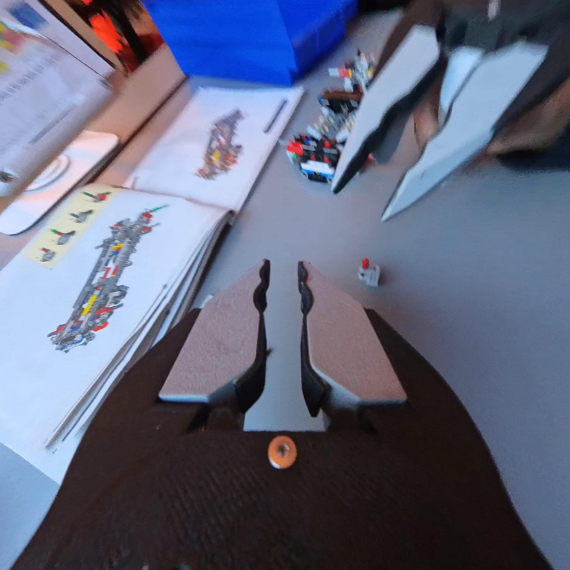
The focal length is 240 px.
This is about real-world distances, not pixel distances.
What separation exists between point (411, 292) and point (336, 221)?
10.0 cm

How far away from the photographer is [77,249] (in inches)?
10.17

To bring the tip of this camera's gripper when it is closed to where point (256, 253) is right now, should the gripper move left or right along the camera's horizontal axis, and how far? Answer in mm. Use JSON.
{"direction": "left", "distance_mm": 29}

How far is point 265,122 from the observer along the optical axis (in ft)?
1.138

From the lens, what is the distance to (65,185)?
365 millimetres

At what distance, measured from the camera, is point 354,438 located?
0.170 feet

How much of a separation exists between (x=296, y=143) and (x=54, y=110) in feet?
1.004

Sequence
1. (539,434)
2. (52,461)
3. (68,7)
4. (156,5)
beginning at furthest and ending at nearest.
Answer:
(156,5), (68,7), (52,461), (539,434)

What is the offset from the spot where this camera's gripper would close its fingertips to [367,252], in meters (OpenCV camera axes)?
(0.077, -0.015, 0.071)

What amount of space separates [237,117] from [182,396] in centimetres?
42.0

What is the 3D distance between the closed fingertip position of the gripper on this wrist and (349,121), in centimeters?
21.2

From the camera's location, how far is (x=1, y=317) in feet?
0.750

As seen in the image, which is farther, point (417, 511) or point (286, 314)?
point (286, 314)

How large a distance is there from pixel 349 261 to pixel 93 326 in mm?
238

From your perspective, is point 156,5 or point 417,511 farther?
point 156,5

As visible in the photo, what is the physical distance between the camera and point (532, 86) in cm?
11.6

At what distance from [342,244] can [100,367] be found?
233 mm

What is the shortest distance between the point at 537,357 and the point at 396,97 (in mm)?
193

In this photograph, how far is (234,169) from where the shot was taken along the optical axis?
308 millimetres

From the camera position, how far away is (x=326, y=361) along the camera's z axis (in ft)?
0.241

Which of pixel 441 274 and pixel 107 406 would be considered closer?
pixel 107 406

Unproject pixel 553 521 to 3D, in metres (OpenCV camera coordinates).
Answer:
(0.142, 0.125, 0.127)

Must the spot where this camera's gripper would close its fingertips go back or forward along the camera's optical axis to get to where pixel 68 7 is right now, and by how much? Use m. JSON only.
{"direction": "forward", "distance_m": 0.174}

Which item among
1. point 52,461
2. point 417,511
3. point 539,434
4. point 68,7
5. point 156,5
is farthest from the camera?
point 156,5

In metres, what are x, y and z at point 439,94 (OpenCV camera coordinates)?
(0.112, -0.138, 0.174)

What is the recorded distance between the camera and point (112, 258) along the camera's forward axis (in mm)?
252

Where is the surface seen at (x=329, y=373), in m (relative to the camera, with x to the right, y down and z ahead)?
(0.013, 0.026, 0.070)
